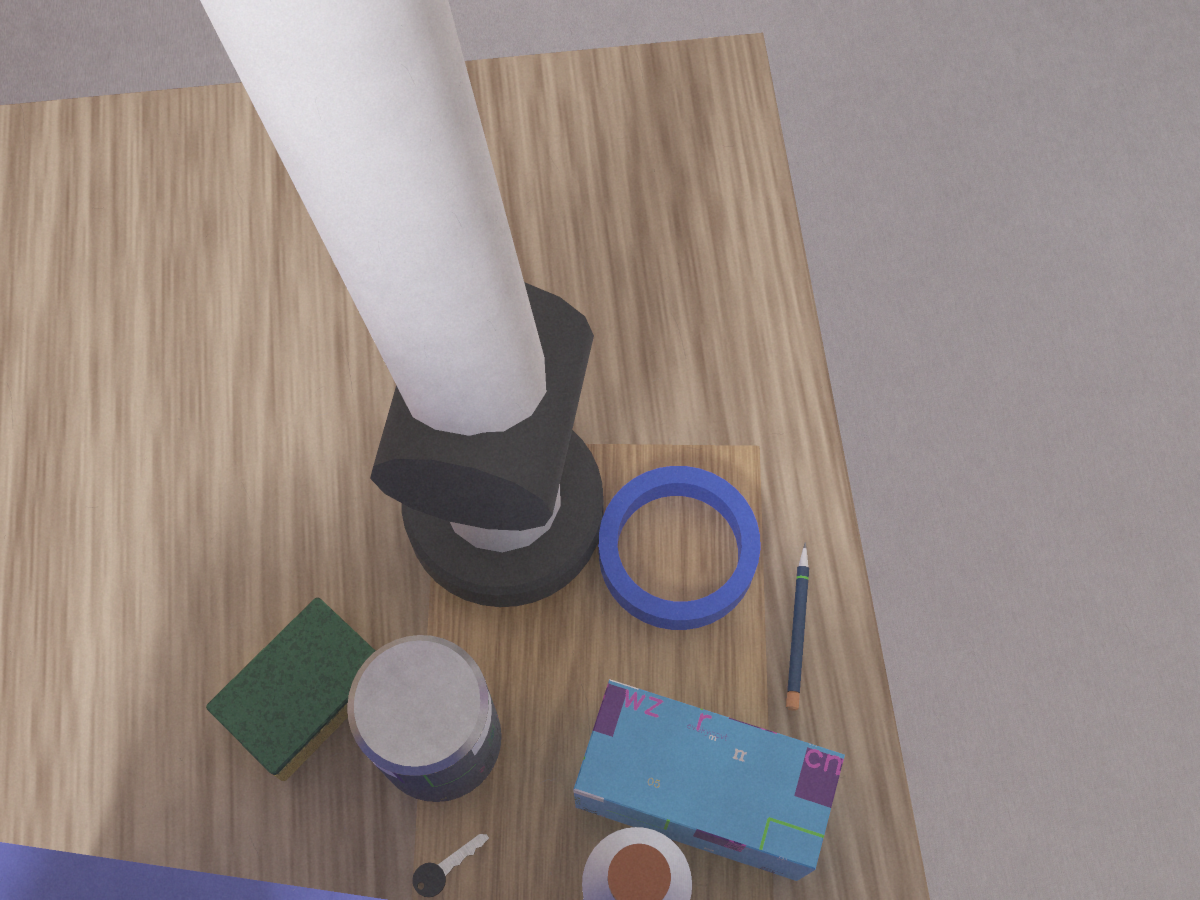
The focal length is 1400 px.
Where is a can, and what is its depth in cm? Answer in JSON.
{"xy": [425, 717], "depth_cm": 72.7}
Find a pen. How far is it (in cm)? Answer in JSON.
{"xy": [798, 632], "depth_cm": 84.9}
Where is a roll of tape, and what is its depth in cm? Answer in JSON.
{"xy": [698, 490], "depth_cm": 87.2}
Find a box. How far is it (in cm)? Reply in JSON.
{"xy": [708, 781], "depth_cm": 74.8}
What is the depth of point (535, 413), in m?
0.685
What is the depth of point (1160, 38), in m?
1.945
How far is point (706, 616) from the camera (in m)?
0.836
